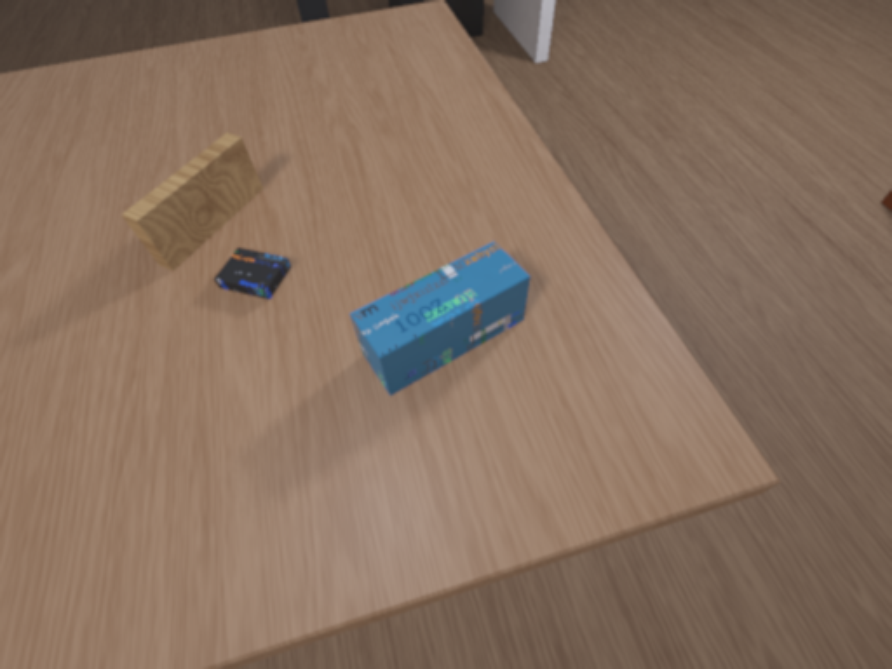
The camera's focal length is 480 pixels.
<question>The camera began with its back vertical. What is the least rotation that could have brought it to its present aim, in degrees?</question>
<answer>55 degrees</answer>
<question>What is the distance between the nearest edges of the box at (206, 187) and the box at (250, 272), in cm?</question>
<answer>4.9 centimeters</answer>
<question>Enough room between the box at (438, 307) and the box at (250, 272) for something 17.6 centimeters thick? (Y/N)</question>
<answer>N</answer>
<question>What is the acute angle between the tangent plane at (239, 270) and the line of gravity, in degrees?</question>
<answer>90 degrees</answer>
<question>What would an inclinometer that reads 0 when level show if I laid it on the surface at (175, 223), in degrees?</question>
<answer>90 degrees</answer>
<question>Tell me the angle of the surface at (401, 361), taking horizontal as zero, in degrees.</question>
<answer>90 degrees</answer>
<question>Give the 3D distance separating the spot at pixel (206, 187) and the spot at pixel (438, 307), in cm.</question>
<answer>27.8 centimeters</answer>
